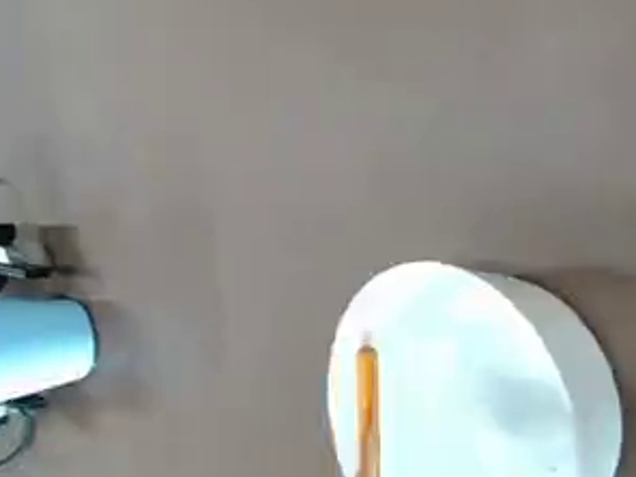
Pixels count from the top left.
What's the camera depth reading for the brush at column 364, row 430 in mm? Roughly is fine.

Approximately 159 mm.

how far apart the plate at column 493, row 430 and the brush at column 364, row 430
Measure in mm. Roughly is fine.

About 138 mm.

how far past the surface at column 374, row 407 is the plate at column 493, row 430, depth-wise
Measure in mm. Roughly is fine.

Approximately 119 mm.

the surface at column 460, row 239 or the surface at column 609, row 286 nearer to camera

The surface at column 609, row 286, I think.

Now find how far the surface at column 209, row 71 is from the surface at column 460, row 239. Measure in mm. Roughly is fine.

Approximately 196 mm.

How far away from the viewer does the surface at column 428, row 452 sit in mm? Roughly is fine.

I'd say 314 mm.

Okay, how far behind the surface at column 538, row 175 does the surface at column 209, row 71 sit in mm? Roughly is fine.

The surface at column 209, row 71 is 163 mm farther back.

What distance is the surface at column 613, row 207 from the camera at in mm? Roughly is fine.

The depth is 275 mm.

